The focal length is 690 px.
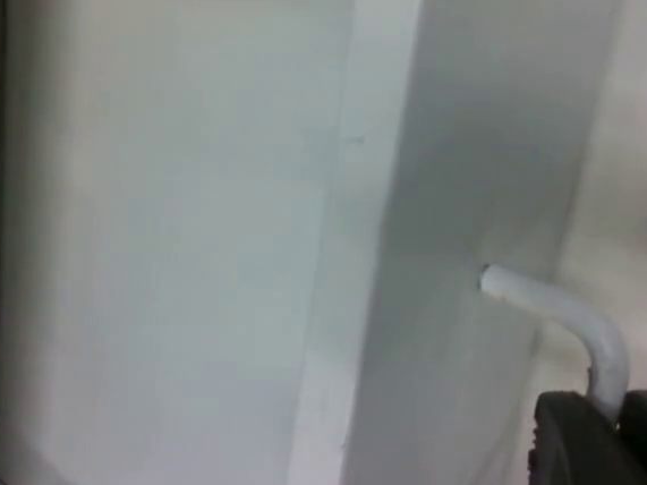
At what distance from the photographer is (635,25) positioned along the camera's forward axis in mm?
161

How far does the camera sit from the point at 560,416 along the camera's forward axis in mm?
105

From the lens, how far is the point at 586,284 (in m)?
0.17

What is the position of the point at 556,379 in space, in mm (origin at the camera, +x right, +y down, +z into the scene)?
(57, 34, 171)

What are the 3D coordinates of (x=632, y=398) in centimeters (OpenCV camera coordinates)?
(5.0, 2.5, 11.3)

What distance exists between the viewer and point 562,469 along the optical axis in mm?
97

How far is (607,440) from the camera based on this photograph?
0.10 meters

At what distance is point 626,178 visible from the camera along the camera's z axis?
0.541 ft

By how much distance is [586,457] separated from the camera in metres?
0.09

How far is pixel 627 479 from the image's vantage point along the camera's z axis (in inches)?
3.38

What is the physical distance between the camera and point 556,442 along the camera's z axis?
0.333ft
